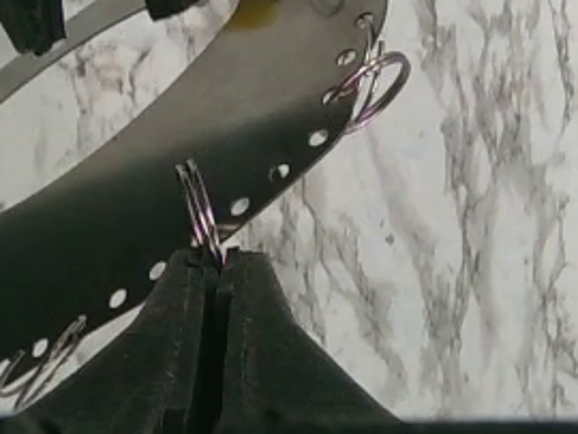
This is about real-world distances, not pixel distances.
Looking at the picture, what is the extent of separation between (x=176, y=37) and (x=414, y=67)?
0.186 metres

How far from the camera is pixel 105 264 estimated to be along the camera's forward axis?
0.161m

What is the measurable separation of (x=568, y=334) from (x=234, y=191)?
595 mm

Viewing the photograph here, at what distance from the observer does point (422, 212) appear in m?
0.572

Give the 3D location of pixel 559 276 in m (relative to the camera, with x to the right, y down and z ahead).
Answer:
(0.216, 0.047, 0.680)

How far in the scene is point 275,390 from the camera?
3.32 inches

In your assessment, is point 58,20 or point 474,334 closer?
point 58,20

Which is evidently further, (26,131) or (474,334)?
(474,334)

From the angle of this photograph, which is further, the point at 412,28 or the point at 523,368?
the point at 523,368

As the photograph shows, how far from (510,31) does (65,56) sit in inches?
14.07

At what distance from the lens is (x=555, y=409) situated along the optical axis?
68.7 centimetres

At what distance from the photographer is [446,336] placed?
1.954 feet

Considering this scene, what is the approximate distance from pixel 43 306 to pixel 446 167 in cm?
45.1

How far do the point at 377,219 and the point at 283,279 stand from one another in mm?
84

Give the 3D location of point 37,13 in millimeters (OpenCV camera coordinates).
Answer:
(-43, -35, 140)

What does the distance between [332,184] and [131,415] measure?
0.445 metres

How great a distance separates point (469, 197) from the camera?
0.603m

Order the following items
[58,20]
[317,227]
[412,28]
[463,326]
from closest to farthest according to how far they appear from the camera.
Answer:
[58,20], [317,227], [412,28], [463,326]

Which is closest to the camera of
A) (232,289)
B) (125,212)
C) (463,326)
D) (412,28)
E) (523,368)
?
(232,289)

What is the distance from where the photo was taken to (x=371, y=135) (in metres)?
0.536

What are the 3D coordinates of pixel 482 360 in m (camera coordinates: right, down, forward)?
(0.140, 0.103, 0.622)

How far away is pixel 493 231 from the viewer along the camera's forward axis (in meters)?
0.621

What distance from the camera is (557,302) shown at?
0.680 metres
